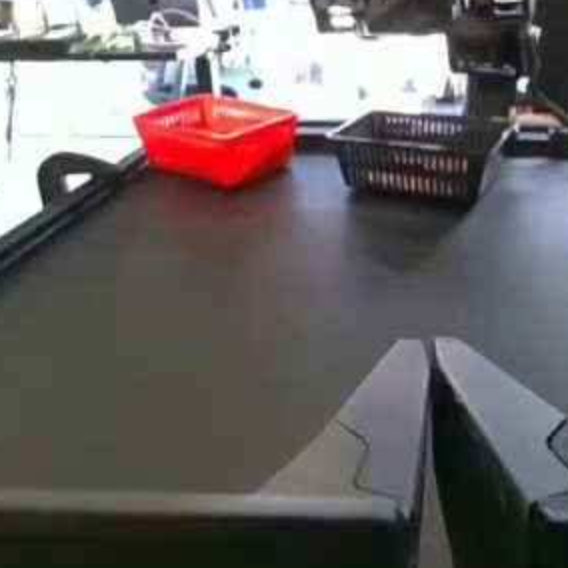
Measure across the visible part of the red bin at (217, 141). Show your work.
Real span ≈ 16.5 cm
Edge pixels: (137, 124), (290, 155)
Span in the image = √((290 − 137)² + (155 − 124)²) = 156 px
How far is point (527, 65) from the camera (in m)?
0.68
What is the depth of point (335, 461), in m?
0.07
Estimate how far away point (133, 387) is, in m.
0.37
